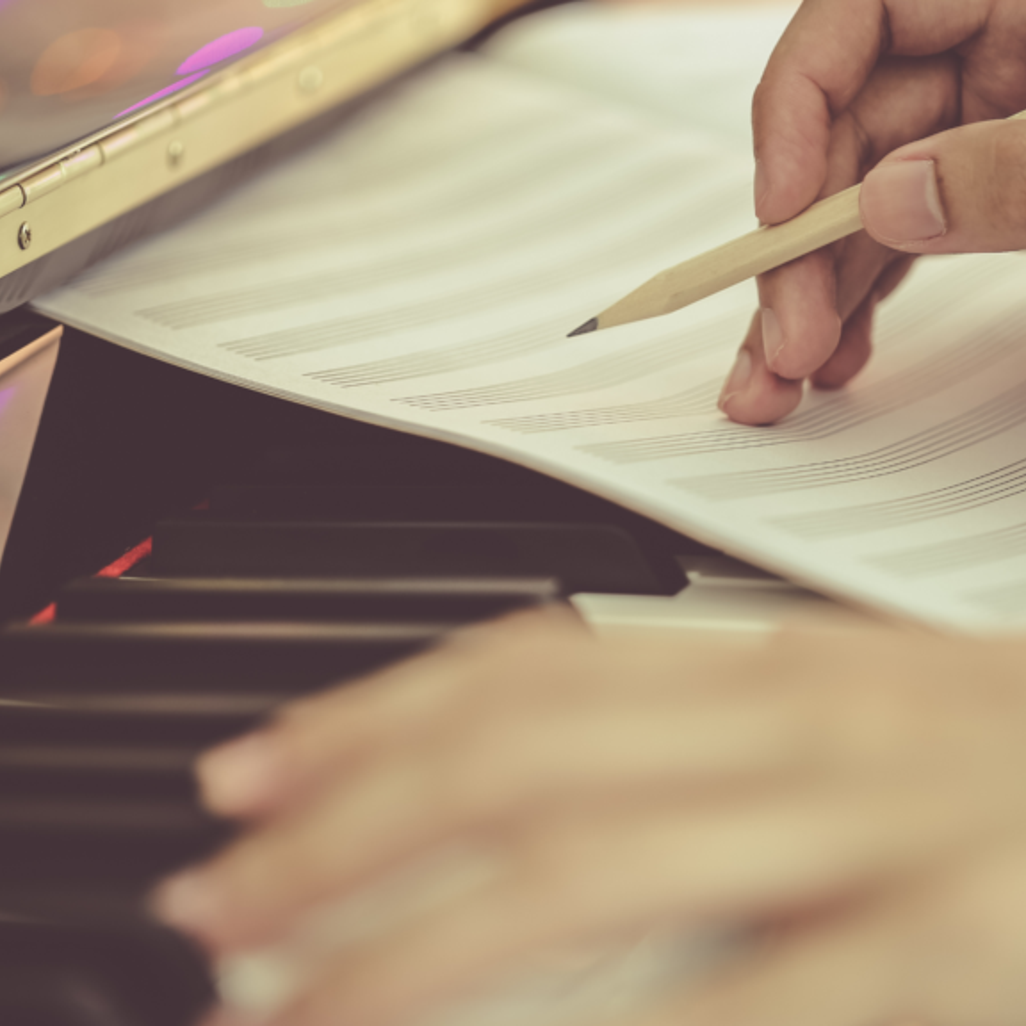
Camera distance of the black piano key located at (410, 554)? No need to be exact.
27 cm.
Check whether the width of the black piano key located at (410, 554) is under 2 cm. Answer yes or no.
Yes.
